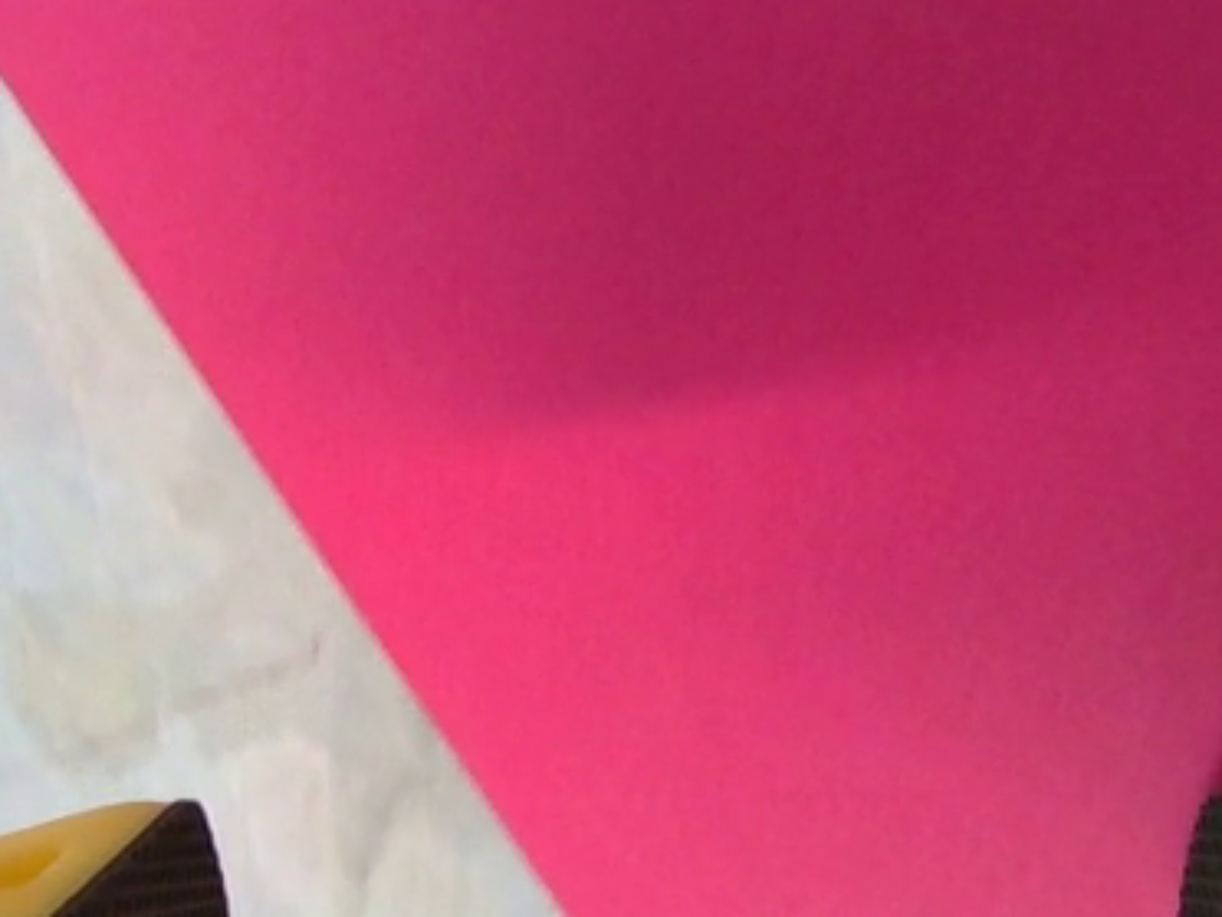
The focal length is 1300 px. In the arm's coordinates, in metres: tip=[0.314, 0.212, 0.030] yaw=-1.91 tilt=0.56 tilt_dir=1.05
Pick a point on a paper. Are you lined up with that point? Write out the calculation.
Paper: pixel (960, 241)
Going straight down, the gripper lands at: (825, 718)
Error right in the image ≈ 0.010 m
Error up in the image ≈ 0.043 m
Image right, in the arm's axes = (cos(yaw), sin(yaw)) = (cos(-1.91), sin(-1.91)) = (-0.333, -0.943)
Image up, in the arm's axes = (-sin(yaw), cos(yaw)) = (0.943, -0.333)
Move = error right × image right + error up × image up = 0.010 × (-0.333, -0.943) + 0.043 × (0.943, -0.333) = (0.037, -0.024) m
New position = tip + move = (0.314, 0.212) + (0.037, -0.024) = (0.351, 0.188) m
Distance to move = √(0.037² + (-0.024)²) = 0.044 m
Lined up (within 0.02 m)? 0.044 ≥ 0.02, so no
